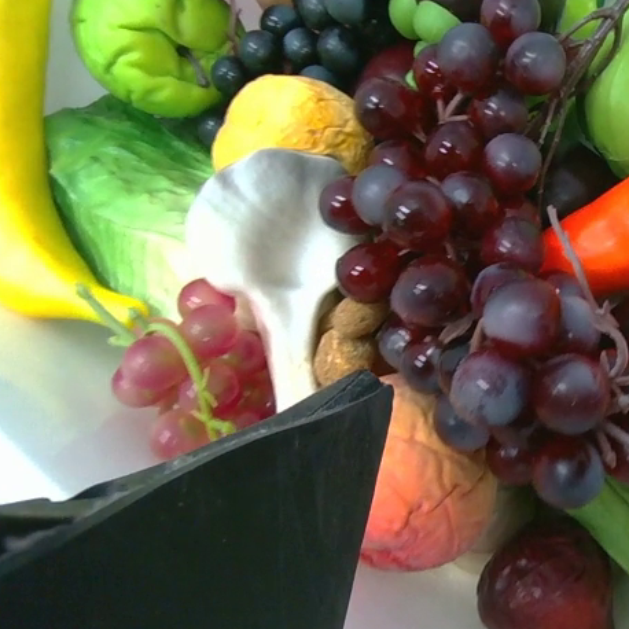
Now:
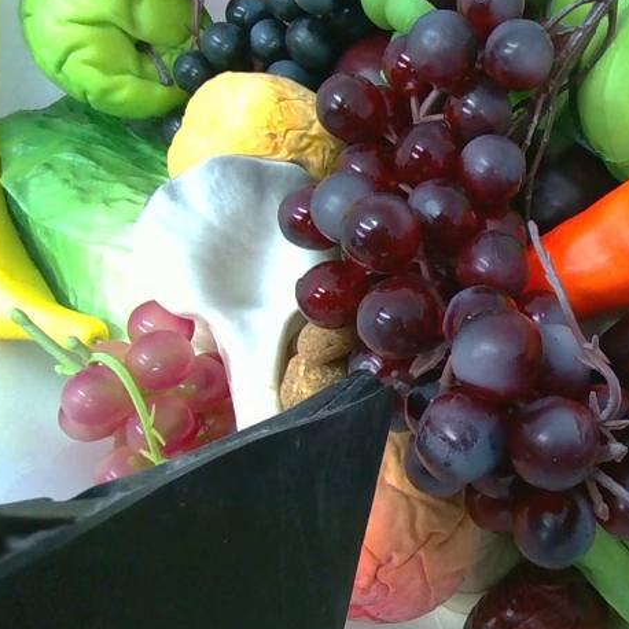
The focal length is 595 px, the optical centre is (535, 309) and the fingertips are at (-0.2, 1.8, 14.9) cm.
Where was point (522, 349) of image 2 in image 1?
[545, 309]
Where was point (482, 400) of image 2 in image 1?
[509, 355]
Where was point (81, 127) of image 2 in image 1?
[121, 124]
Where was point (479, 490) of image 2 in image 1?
[502, 443]
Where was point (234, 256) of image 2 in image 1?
[275, 240]
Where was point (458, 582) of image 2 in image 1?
[476, 534]
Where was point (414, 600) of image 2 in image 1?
[439, 546]
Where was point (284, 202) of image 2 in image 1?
[325, 191]
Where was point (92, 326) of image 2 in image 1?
[135, 305]
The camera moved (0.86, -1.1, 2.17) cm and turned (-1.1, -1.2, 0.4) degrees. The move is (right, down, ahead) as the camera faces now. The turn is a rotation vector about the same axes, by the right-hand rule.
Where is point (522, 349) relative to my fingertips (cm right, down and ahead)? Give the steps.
Match in image 1: (545, 309)
Lens distortion: small
Corrected for the turn = (545, 309) rotated by (1.1, 1.2, -0.4) degrees = (557, 297)
Disparity in y = 297 - 349 = -52 px
Pixels from centre = 297 - 309 = -12 px
Depth = (focal length * move down - pixels from centre * move ahead) / disparity = (595 * (-1.1) - (-12) * 2.17) / (-52) = (-654.5 - (-26.04)) / (-52) = -628.46 / (-52) = 12.1 cm
Right of the camera = (x - centre x) * depth / focal length = (522 - 535) * 12.1 / 595 = -0.3 cm
Down from the camera = (y - centre y) * depth / focal length = (349 - 309) * 12.1 / 595 = 0.8 cm
From the fingertips = (right, down, depth) - fingertips = (-0.3, 0.8, 12.1) - (-0.2, 1.8, 14.9) = (-0.1, -1.0, -2.8) cm
If I closed now, would that point be between the fingertips? no
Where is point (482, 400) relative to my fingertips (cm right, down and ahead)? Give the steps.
Match in image 1: (509, 355)
Lens distortion: small
Corrected for the turn = (509, 355) rotated by (1.1, 1.2, -0.4) degrees = (522, 344)
Disparity in y = 344 - 400 = -56 px
Pixels from centre = 344 - 309 = 35 px
Depth = (focal length * move down - pixels from centre * move ahead) / disparity = (595 * (-1.1) - 35 * 2.17) / (-56) = (-654.5 - 75.95) / (-56) = -730.45 / (-56) = 13.0 cm
Right of the camera = (x - centre x) * depth / focal length = (482 - 535) * 13.0 / 595 = -1.2 cm
Down from the camera = (y - centre y) * depth / focal length = (400 - 309) * 13.0 / 595 = 2.0 cm
From the fingertips = (right, down, depth) - fingertips = (-1.2, 2.0, 13.0) - (-0.2, 1.8, 14.9) = (-1.0, 0.2, -1.9) cm
If I closed now, would that point be between the fingertips? maybe
